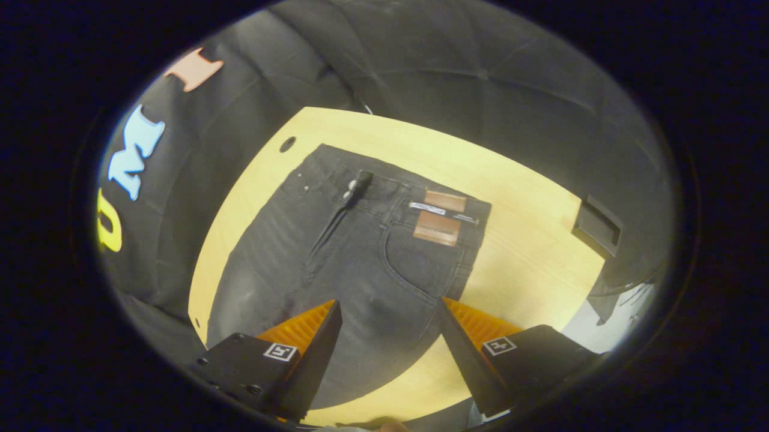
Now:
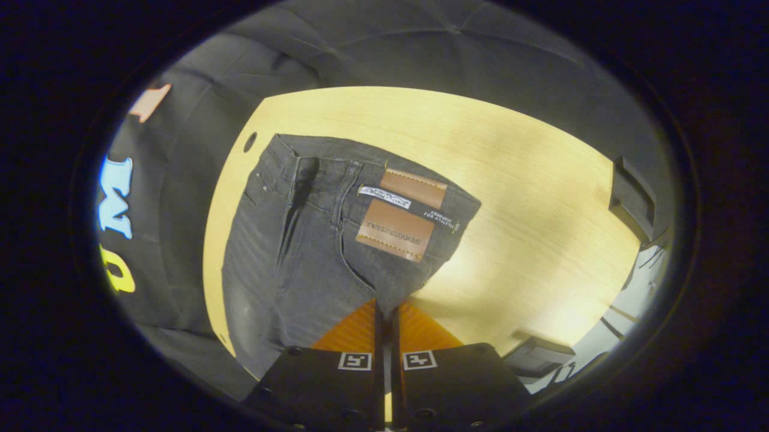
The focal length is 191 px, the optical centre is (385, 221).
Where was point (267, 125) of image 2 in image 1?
[306, 132]
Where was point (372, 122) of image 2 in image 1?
[408, 154]
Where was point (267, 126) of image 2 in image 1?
[307, 134]
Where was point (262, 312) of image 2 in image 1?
[271, 296]
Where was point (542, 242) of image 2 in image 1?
[520, 250]
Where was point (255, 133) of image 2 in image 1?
[293, 137]
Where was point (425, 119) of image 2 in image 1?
[448, 159]
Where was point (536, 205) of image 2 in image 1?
[517, 225]
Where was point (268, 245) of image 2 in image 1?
[299, 235]
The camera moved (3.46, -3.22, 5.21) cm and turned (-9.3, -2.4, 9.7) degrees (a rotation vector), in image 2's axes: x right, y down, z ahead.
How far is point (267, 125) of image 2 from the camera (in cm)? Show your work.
Same point in image 1: (306, 132)
Lens distortion: too large to triangulate
Estimated depth ≈ 30.3 cm
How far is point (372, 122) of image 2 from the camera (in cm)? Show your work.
Same point in image 1: (408, 154)
Lens distortion: too large to triangulate
Estimated depth ≈ 18.0 cm
